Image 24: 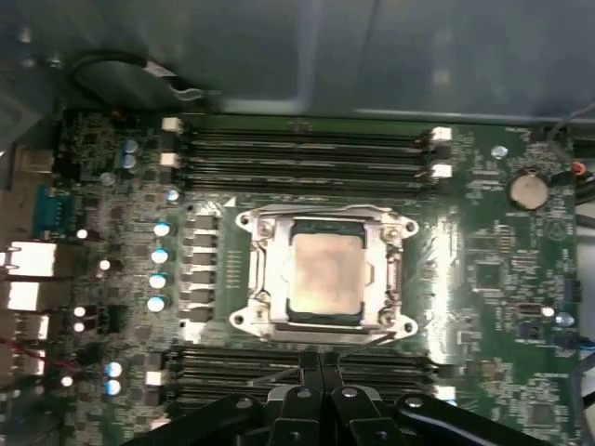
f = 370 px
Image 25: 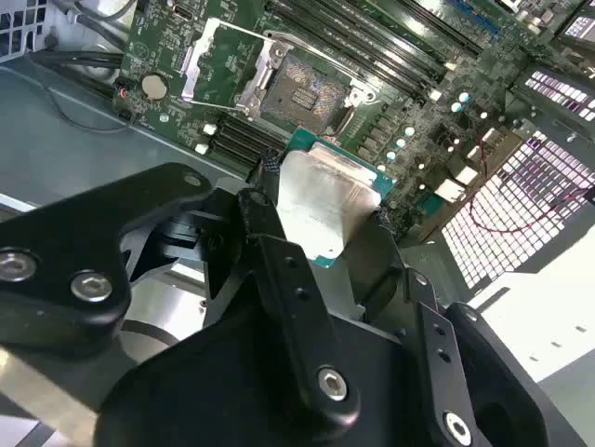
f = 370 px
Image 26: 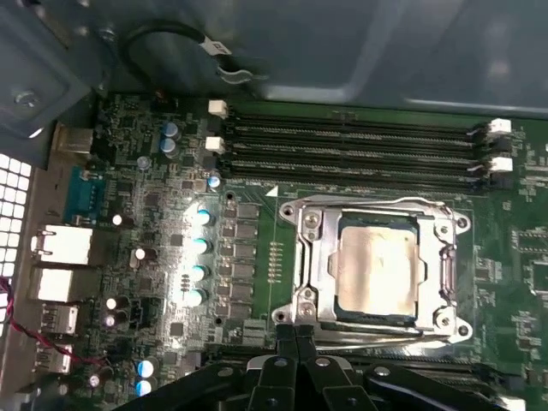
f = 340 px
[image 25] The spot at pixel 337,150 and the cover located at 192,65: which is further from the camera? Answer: The cover located at 192,65 is farther.
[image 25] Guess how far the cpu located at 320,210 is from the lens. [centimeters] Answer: About 14.8 centimeters.
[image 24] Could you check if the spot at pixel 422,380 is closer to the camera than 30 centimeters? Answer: Yes
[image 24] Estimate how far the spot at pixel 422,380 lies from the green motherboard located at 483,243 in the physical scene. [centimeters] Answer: My estimate is 8.4 centimeters.
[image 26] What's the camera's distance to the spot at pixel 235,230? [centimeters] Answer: Looks like 18.0 centimeters.
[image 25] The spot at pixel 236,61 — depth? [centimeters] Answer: I'd estimate 29.3 centimeters.
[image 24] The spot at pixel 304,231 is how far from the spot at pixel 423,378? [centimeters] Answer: I get 10.2 centimeters.
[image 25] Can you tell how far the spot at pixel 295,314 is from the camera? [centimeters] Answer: About 7.1 centimeters from the camera.
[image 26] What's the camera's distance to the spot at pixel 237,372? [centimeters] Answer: Somewhere near 10.6 centimeters.
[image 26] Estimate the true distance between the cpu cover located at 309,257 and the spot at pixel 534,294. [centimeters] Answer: About 12.1 centimeters, straight-line.
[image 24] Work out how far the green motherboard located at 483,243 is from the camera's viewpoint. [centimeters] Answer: Roughly 20.9 centimeters.
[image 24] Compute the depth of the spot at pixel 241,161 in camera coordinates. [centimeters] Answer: The depth is 21.3 centimeters.
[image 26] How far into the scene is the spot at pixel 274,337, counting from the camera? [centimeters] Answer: The spot at pixel 274,337 sits about 17.3 centimeters away.
